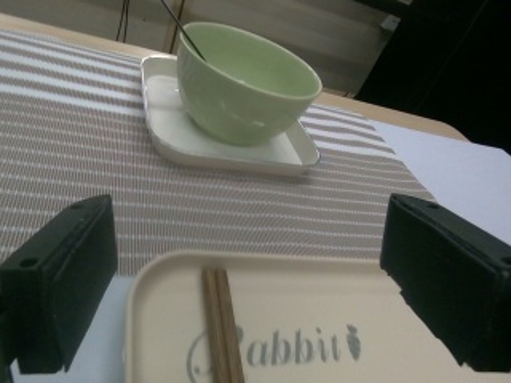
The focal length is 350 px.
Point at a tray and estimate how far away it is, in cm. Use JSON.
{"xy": [224, 157], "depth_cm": 26.4}
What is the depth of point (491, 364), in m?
0.066
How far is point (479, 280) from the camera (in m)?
0.065
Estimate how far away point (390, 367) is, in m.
0.188
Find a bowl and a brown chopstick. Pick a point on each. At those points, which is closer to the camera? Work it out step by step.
Bowl: at (249, 90), depth ≈ 23.2 cm
Brown chopstick: at (224, 342), depth ≈ 16.5 cm
Comparison: 16.5 < 23.2
Closer to the camera: brown chopstick
